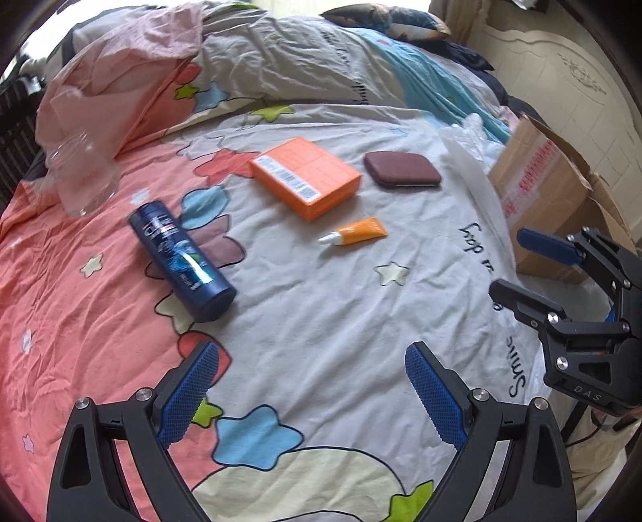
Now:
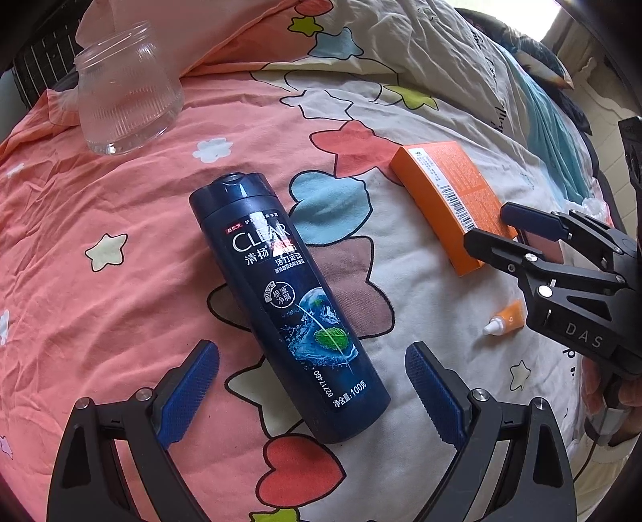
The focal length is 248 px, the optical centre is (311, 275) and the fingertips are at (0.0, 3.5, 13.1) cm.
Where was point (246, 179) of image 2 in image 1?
[151, 204]
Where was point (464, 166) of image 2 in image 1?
[302, 149]
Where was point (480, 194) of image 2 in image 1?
[315, 162]
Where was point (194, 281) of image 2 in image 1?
[136, 262]
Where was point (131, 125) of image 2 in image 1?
[93, 195]
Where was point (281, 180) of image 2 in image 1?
[176, 201]
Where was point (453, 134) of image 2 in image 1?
[306, 126]
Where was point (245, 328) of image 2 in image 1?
[162, 278]
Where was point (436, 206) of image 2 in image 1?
[272, 184]
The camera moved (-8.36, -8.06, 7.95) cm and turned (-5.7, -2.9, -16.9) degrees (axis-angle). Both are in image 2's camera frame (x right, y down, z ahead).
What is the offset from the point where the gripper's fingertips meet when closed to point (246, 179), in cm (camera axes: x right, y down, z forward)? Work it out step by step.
In image 1: (151, 204)
Lens distortion: too large to triangulate
Depth ~ 11.3 cm
Right of the camera ~ -3.2 cm
Down from the camera ~ -4.7 cm
Offset = (right, down, depth) - fingertips = (-3.2, -4.7, 11.3) - (0.0, 3.5, 13.1) = (-3.2, -8.2, -1.8) cm
Would closing now pinch that exact spot? no
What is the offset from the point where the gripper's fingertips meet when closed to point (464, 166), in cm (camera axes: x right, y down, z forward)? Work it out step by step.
In image 1: (302, 149)
Lens distortion: too large to triangulate
Depth ~ 15.8 cm
Right of the camera ~ 12.4 cm
Down from the camera ~ -8.8 cm
Offset = (right, down, depth) - fingertips = (12.4, -8.8, 15.8) - (0.0, 3.5, 13.1) = (12.4, -12.3, 2.7) cm
Would closing now pinch that exact spot? no
